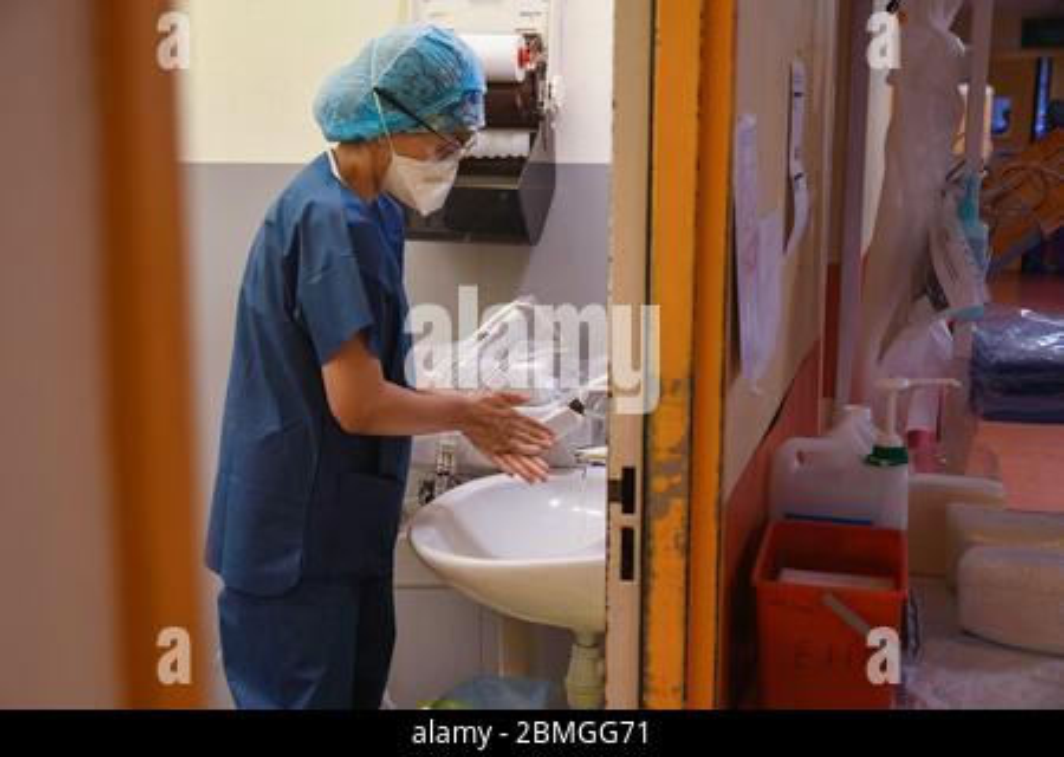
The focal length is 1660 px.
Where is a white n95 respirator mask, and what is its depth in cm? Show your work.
Location: (422, 183)
Edge pixels: (384, 180), (452, 183)
Apparent size = sqrt((452 - 384)^2 + (183 - 180)^2) = 68 px
Actual size: about 11.2 cm
Depth = focal length * actual size / apparent size = 1660 * 11.2 / 68 = 273.4 cm
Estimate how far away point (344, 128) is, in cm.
266.0
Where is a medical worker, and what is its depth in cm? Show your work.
Location: (344, 386)
Edge pixels: (287, 703), (410, 27)
Apparent size = sqrt((410 - 287)^2 + (703 - 27)^2) = 687 px
Actual size: about 106.9 cm
Depth = focal length * actual size / apparent size = 1660 * 106.9 / 687 = 258.3 cm
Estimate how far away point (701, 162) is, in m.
1.906
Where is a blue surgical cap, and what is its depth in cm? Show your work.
Location: (410, 81)
Edge pixels: (315, 110), (483, 69)
Apparent size = sqrt((483 - 315)^2 + (110 - 69)^2) = 173 px
Actual size: about 27.6 cm
Depth = focal length * actual size / apparent size = 1660 * 27.6 / 173 = 264.8 cm
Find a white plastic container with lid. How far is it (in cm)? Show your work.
Location: (847, 469)
Edge pixels: (774, 519), (954, 384)
Apparent size = sqrt((954 - 774)^2 + (519 - 384)^2) = 225 px
Actual size: about 32.5 cm
Depth = focal length * actual size / apparent size = 1660 * 32.5 / 225 = 239.8 cm
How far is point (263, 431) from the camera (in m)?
2.556
